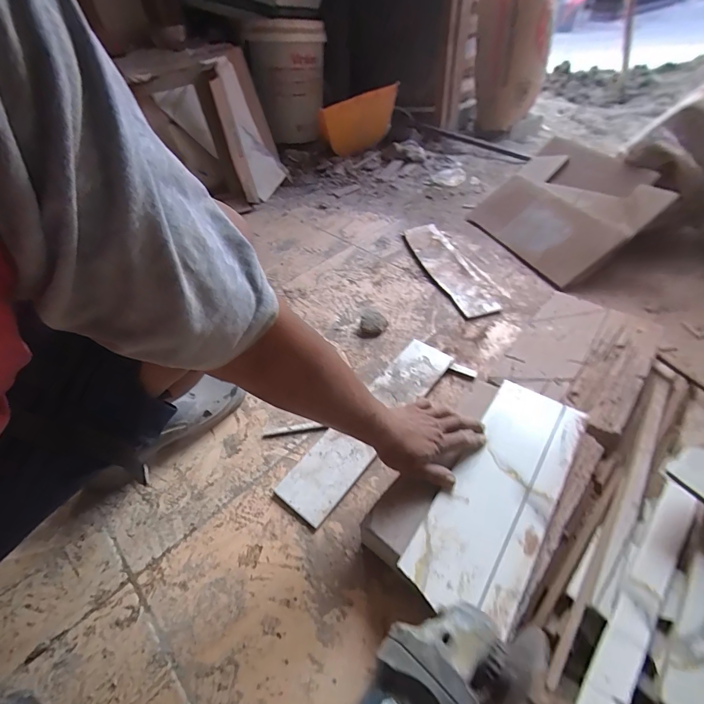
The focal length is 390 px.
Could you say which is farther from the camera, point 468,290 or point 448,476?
point 468,290

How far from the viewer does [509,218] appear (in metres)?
1.06

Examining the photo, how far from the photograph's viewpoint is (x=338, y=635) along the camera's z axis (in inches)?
18.36

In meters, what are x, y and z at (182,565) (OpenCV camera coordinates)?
(-0.235, 0.296, 0.533)

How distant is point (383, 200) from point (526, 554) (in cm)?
111.9

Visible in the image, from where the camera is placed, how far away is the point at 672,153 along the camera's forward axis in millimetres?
833

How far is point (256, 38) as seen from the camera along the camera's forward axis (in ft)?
4.40

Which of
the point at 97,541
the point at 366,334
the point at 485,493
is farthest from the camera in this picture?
the point at 366,334

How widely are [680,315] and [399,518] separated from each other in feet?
2.36

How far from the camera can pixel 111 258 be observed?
0.652 ft

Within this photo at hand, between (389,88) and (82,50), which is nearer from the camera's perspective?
(82,50)

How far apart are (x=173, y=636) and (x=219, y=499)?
17.3 cm

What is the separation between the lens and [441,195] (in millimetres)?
1284

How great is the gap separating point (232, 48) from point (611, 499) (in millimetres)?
1585

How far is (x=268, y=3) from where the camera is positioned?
1262mm

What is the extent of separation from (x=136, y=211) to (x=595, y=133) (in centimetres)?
206.5

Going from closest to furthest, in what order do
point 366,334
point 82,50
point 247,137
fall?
point 82,50 < point 366,334 < point 247,137

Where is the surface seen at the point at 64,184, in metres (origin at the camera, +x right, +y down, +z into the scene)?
(-0.120, -0.070, 0.161)

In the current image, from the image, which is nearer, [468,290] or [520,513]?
[520,513]

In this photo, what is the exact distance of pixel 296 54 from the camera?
134.9cm

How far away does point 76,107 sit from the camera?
158 millimetres

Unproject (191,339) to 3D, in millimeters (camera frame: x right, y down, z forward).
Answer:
(-103, -8, 248)
